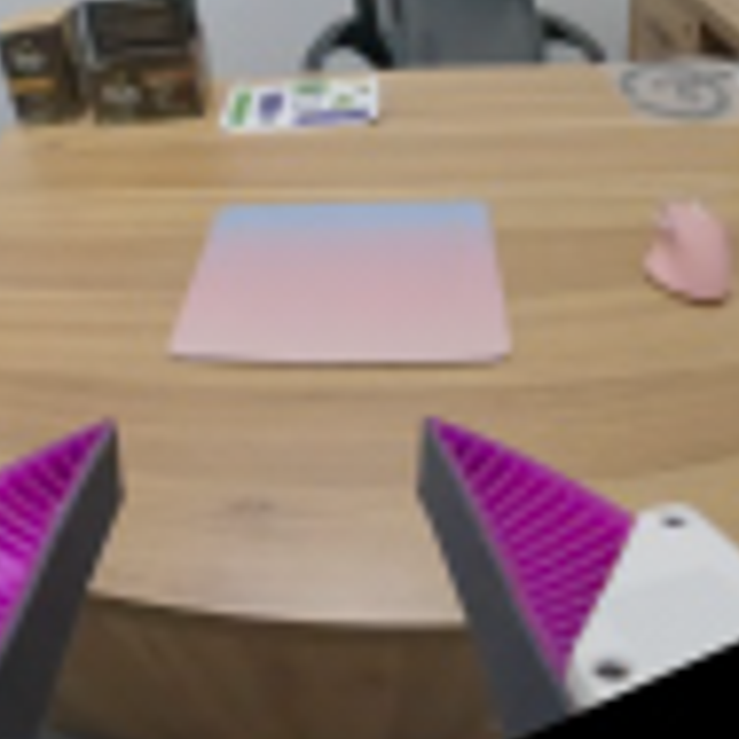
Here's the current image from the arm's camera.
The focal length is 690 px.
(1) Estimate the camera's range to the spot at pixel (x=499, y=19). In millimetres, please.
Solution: 1296 millimetres
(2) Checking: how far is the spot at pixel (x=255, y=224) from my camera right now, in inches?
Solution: 25.0 inches
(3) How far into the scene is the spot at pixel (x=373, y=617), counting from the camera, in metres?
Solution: 0.371 metres
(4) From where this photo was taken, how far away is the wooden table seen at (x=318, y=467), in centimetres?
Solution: 44.4 centimetres
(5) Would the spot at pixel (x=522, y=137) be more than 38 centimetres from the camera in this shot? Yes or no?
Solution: yes
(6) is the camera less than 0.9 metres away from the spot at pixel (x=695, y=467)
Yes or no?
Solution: yes
